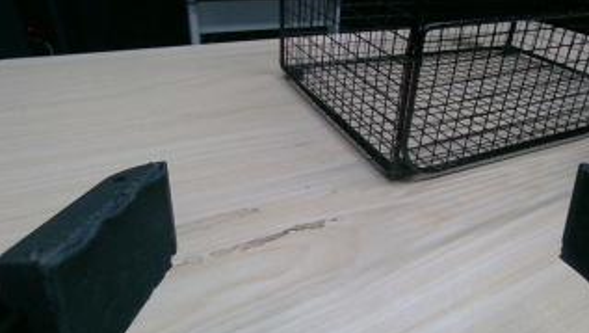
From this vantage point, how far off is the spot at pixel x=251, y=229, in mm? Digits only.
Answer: 218
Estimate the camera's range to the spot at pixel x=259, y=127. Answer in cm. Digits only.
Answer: 31.6
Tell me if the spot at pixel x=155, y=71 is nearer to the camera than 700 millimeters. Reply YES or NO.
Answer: YES
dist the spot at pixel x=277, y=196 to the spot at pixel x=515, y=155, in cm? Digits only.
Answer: 17.9
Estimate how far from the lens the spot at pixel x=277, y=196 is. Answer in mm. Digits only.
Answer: 242
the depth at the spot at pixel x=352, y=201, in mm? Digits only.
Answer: 237
